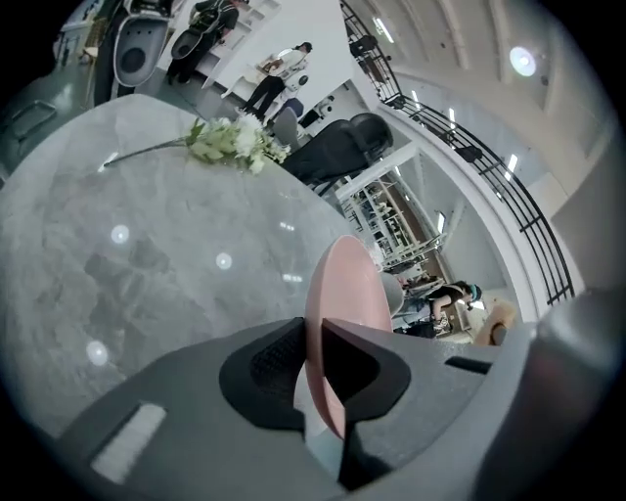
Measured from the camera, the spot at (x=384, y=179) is 3.501 m away.
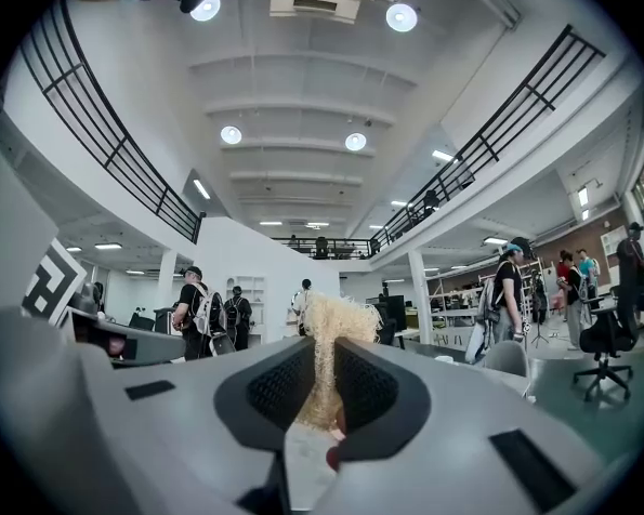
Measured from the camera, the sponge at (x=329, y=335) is 0.104 m away.
